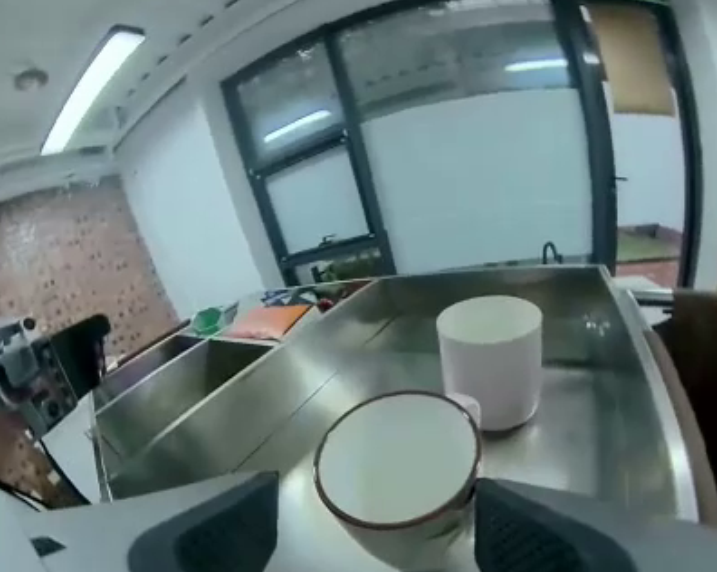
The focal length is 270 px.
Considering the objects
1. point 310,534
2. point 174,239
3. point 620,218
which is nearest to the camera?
point 310,534

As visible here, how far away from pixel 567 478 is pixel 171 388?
19.77 inches

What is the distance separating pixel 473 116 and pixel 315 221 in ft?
4.619

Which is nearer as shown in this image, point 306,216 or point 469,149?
point 469,149

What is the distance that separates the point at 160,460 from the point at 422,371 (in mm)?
291

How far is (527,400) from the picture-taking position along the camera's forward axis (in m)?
0.178

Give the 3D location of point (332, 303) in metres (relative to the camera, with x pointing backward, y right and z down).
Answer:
(-0.515, -0.050, 0.031)

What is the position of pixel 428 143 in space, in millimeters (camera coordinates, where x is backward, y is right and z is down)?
(-1850, 470, -1015)

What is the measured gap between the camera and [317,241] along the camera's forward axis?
2343 millimetres

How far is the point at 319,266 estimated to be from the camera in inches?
94.82

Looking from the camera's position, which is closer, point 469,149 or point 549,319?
point 549,319

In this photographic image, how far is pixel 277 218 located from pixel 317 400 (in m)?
2.298

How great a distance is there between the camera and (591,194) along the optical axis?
1572 mm

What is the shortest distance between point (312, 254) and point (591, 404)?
2.277 meters

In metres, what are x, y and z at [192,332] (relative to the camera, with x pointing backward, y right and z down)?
(-0.566, -0.375, 0.091)

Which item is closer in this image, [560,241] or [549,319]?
[549,319]

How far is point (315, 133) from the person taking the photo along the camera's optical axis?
2019 mm

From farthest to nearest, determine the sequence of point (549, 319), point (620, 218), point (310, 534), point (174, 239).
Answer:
point (174, 239), point (620, 218), point (549, 319), point (310, 534)

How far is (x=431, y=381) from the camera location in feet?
0.961

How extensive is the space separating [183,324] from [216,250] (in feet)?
5.414

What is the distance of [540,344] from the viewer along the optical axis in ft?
0.570

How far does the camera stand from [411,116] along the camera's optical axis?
5.983 ft

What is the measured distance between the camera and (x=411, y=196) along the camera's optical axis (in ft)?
6.582
